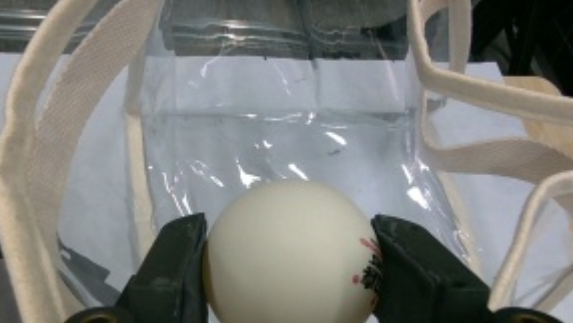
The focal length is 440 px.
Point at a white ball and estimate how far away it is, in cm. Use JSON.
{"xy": [291, 255], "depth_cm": 8.4}
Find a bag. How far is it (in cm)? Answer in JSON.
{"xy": [247, 109], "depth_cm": 34.3}
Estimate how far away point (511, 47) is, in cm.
133.0
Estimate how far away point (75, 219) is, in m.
0.282
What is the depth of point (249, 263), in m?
0.085
